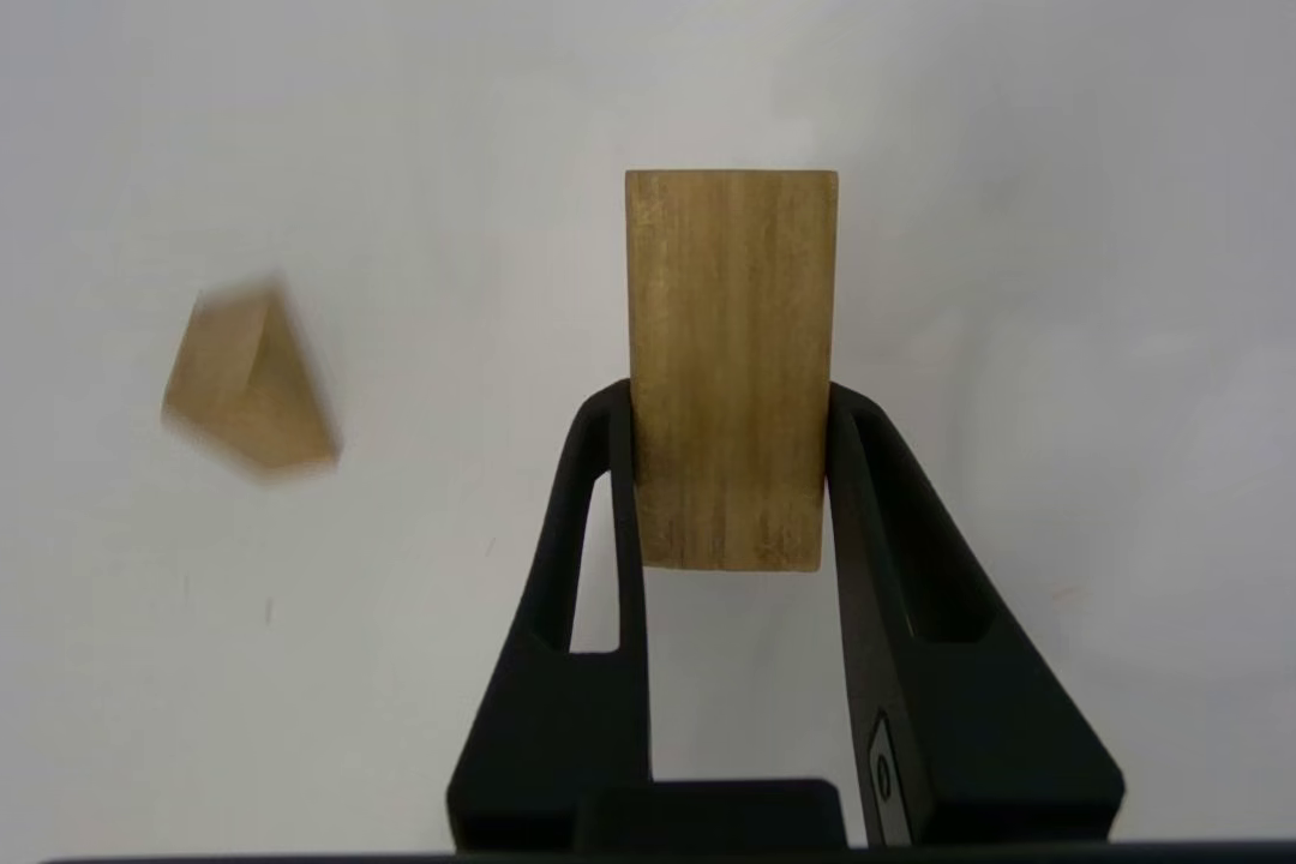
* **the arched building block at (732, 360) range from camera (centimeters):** 11
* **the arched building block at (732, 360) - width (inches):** 1
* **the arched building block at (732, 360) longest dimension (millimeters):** 58
